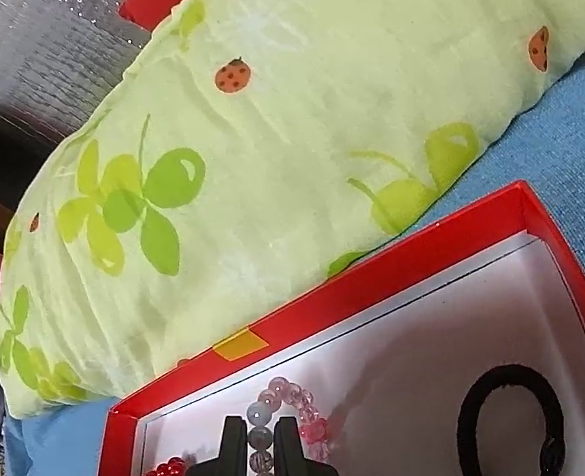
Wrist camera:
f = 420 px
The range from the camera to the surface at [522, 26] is 13.5 cm.
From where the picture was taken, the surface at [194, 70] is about 21.2 cm away.
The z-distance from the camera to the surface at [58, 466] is 35.5 cm.
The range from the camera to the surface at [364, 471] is 12.6 cm.
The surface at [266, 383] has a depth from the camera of 18.2 cm.
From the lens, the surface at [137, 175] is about 23.4 cm away.
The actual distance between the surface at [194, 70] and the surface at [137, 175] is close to 7.0 cm.
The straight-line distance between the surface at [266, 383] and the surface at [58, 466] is 34.8 cm.
